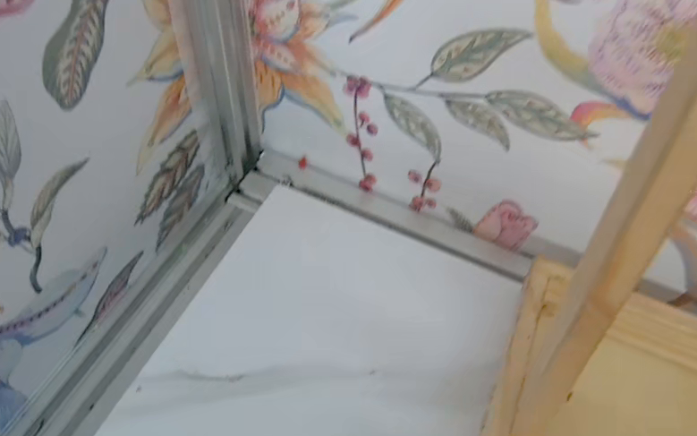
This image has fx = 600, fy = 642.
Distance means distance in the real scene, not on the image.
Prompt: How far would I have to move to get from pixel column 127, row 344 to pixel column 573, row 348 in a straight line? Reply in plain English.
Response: roughly 35.1 cm

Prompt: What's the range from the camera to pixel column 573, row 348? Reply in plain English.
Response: That's 28.8 cm.

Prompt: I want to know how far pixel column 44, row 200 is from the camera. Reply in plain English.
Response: Pixel column 44, row 200 sits about 45.3 cm away.

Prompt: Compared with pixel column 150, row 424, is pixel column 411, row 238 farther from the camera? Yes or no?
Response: Yes.

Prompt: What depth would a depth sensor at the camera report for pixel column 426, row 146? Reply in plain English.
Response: That's 52.7 cm.

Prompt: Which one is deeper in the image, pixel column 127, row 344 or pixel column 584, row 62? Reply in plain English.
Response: Pixel column 127, row 344 sits farther back.

